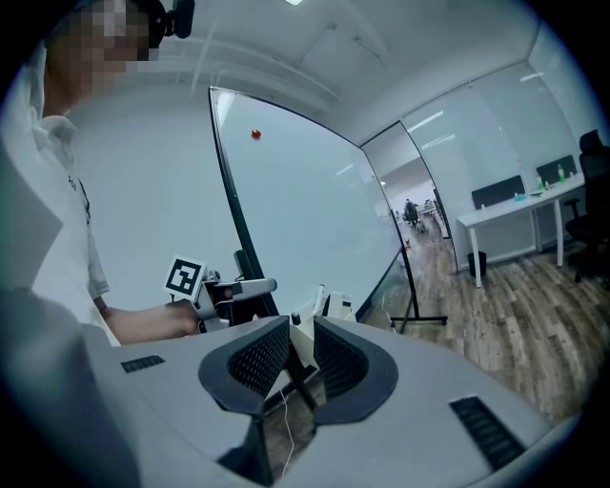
Question: Estimate depth: pixel (431, 257). Measure in centimetres. Round it. Number only.
Answer: 221

Question: Depth comparison between pixel (328, 250) and pixel (282, 196): which is farther?
Answer: pixel (328, 250)

Question: Give me the depth of pixel (191, 138). Measure in centimetres. Round it. Number only.
Answer: 90

Question: Quick one: depth of pixel (254, 140), in centimetres? Round it. Number only.
Answer: 36

Question: Pixel (403, 162) or pixel (341, 285): which one is farther away from the camera?
Answer: pixel (403, 162)

